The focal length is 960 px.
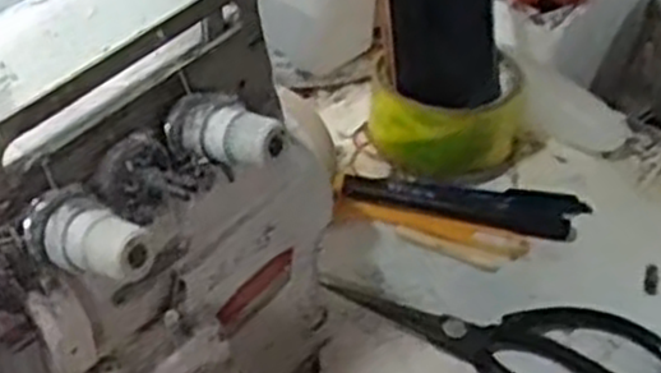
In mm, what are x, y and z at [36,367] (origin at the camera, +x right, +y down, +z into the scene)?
(-101, 62, 323)

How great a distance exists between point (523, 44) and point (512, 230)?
0.506ft

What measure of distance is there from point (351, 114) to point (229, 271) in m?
0.257

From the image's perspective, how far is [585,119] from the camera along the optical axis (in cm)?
63.3

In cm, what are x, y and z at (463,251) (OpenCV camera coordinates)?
(7.5, 3.7, 56.9)

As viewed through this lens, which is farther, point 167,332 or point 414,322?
point 414,322

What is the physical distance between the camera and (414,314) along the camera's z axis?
1.736 feet

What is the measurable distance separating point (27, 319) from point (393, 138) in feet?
1.087

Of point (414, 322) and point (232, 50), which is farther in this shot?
point (414, 322)

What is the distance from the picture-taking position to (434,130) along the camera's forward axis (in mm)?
583

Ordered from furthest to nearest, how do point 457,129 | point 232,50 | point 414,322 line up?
1. point 457,129
2. point 414,322
3. point 232,50

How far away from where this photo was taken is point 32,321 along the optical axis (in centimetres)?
31.4

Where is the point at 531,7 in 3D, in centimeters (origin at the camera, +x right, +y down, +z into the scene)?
(13.4, -12.1, 67.0)

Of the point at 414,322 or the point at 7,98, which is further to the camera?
the point at 414,322

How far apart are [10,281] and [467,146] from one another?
1.133 feet

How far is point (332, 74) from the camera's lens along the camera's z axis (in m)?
0.674

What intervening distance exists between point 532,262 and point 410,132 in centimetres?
10.3

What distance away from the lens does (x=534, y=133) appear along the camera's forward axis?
62.9 cm

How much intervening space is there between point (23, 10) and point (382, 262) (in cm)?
26.1

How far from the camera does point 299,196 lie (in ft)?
1.443

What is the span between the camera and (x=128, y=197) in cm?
32.5

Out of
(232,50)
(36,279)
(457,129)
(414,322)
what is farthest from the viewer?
(457,129)

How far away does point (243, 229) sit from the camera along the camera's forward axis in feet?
1.328
